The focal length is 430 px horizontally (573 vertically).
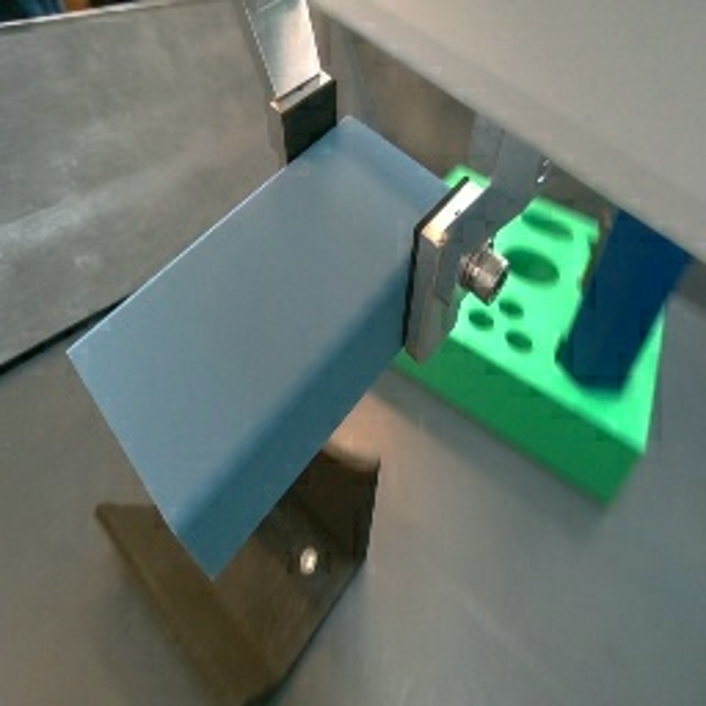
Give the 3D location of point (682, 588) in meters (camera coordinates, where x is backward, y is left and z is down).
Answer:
(-0.276, -0.218, 0.115)

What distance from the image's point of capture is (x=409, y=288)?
0.125 meters

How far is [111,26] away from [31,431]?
0.319m

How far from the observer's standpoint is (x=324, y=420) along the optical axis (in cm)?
12.1

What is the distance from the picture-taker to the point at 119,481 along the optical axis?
0.295 metres

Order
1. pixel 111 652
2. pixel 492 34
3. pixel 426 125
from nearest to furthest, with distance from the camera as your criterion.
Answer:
pixel 492 34, pixel 111 652, pixel 426 125

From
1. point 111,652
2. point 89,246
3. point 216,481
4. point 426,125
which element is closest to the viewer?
point 216,481

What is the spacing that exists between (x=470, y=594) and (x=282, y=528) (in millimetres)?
121

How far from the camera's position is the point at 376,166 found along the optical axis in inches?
5.35

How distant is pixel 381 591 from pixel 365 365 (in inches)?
6.85

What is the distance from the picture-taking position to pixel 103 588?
0.252 meters

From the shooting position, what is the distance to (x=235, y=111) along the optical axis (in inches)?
19.85

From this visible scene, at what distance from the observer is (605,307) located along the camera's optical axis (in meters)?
0.278

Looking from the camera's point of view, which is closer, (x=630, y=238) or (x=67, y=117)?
(x=630, y=238)

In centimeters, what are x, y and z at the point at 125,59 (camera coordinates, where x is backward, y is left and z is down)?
(-43.6, 22.5, -22.6)

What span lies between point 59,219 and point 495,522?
1.328ft

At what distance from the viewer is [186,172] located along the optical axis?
1.488 ft

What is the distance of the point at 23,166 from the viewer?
36.7 centimetres

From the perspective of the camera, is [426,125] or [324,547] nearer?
[324,547]

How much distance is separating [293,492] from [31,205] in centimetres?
29.7

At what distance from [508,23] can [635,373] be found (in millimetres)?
319

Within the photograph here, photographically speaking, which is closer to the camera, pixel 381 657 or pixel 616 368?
pixel 381 657

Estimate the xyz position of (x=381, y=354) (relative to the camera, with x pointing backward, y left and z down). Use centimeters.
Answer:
(-13.2, -1.1, 0.0)
